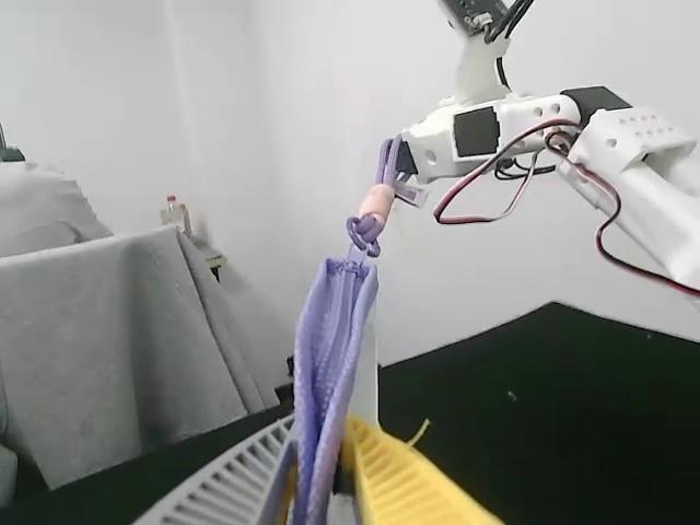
depth of pixel (339,185) 1.79 metres
Any idea how far pixel (619,314) is from pixel (276,243)? 1.40 metres
Pixel (442,242) and pixel (587,415): distance? 0.82 metres
Camera-to-pixel (619,314) range? 0.89 metres
Let me know the depth of pixel (587,415). 0.55 metres
How far away does pixel (442,242) sit from the point where this was shot? 1.34 metres
